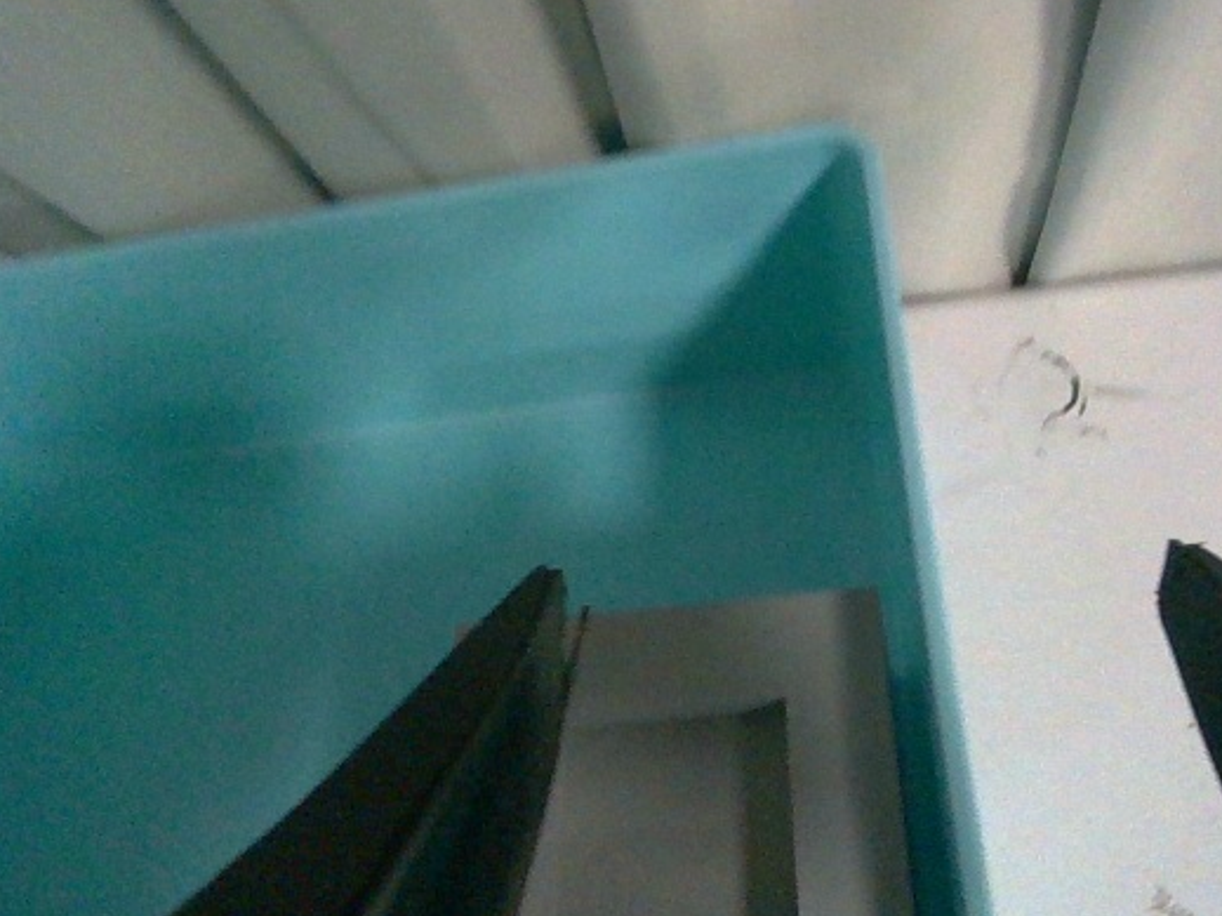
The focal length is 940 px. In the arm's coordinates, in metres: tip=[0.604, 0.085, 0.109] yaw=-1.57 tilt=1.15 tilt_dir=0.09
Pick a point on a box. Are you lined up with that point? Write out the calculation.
Box: pixel (293, 443)
Where the gripper would land, going straight down: (881, 772)
Gap right in the picture ≈ -0.207 m
Gap up in the picture ≈ 0.130 m
Picture right, in the arm's axes = (cos(yaw), sin(yaw)) = (cos(-1.57), sin(-1.57)) = (0.001, -1.000)
Picture up, in the arm's axes = (-sin(yaw), cos(yaw)) = (1.000, 0.001)
Move = gap right × picture right + gap up × picture up = -0.207 × (0.001, -1.000) + 0.130 × (1.000, 0.001) = (0.130, 0.207) m
New position = tip + move = (0.604, 0.085) + (0.130, 0.207) = (0.734, 0.292) m
Distance to move = √(0.130² + 0.207²) = 0.244 m
Lined up (within 0.02 m)? 0.244 ≥ 0.02, so no
